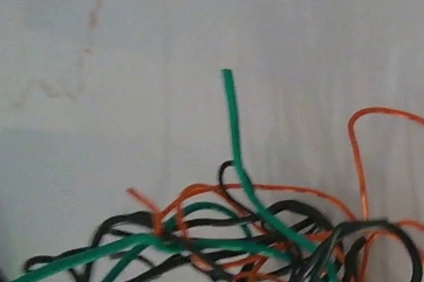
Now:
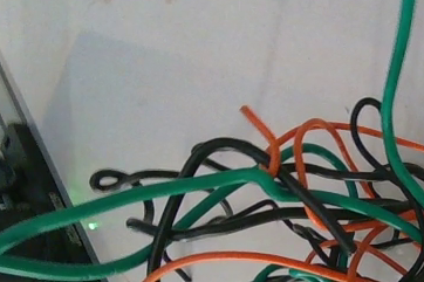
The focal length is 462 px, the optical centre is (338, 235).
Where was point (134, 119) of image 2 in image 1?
[62, 206]
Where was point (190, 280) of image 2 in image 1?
out of view
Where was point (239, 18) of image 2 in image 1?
[135, 105]
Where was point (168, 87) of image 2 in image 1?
[87, 172]
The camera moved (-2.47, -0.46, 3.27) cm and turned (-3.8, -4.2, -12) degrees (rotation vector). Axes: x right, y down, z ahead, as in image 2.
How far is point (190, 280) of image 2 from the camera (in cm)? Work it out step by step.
Same point in image 1: out of view, so can't triangulate
Depth ≈ 22.6 cm
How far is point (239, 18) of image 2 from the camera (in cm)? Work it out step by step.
Same point in image 1: (135, 105)
Lens distortion: small
Corrected for the turn = (135, 105) rotated by (3.8, 4.2, 12) degrees = (204, 39)
Shift in x = 204 - 239 = -35 px
Pixels from centre = 204 - 338 = -134 px
Depth = (focal length * move right - pixels from centre * move ahead) / shift = (462 * (-2.47) - (-134) * 3.27) / (-35) = (-1141.14 - (-438.18)) / (-35) = -702.96 / (-35) = 20.1 cm
